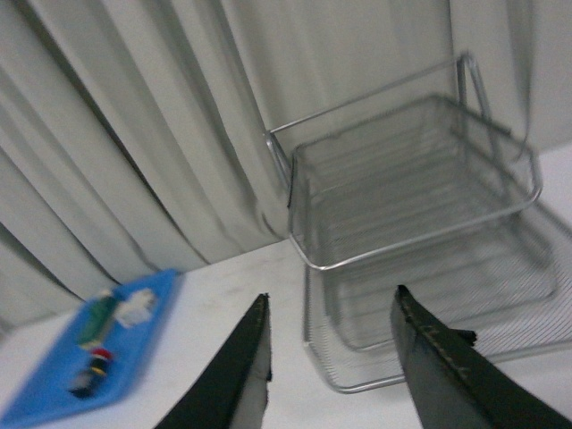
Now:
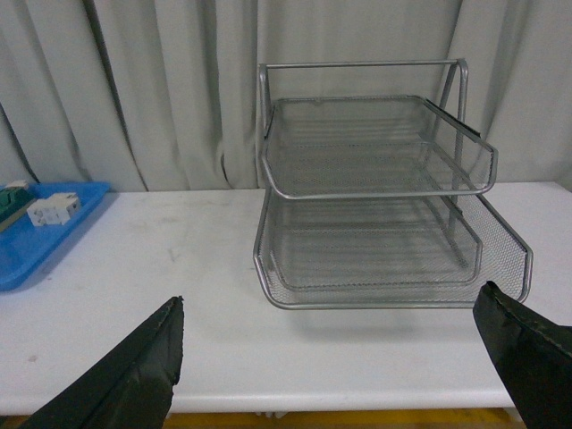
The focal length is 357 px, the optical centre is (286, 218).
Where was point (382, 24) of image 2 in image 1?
[373, 40]
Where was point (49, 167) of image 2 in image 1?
[123, 270]
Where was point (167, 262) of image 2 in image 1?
hidden
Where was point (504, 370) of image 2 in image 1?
on the gripper
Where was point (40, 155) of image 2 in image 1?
[113, 262]
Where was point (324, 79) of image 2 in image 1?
[334, 111]
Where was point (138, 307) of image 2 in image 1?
hidden
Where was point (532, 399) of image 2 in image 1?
on the gripper
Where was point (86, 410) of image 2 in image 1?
on the gripper
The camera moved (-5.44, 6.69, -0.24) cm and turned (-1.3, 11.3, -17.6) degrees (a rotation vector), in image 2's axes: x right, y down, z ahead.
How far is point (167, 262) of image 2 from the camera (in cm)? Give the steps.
In image 1: hidden, so can't triangulate
Depth ≈ 56.2 cm
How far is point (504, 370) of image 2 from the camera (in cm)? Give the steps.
In image 1: it moves with the camera, so can't triangulate
Depth ≈ 8.8 cm
